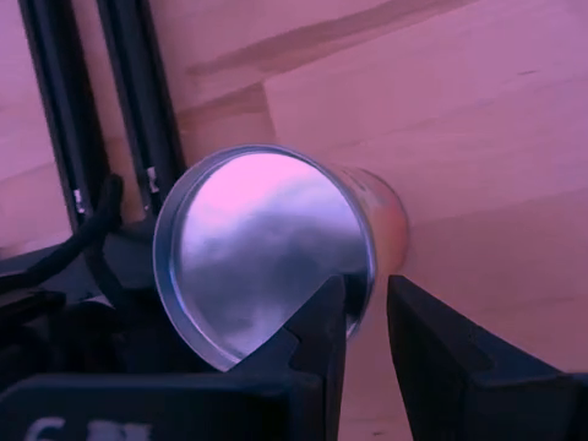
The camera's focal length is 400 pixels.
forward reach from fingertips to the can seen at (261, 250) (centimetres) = 1.8
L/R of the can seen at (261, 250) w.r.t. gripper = left
